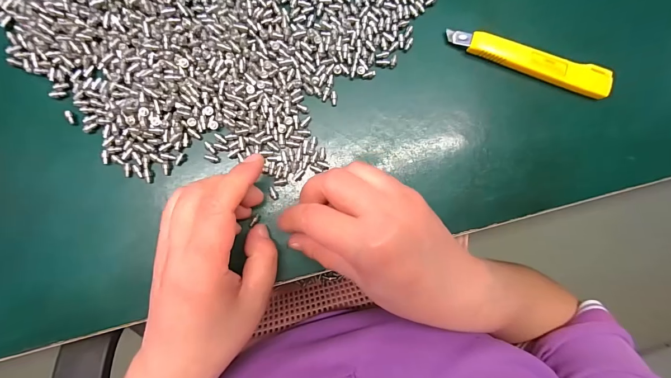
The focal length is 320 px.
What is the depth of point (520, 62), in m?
0.24
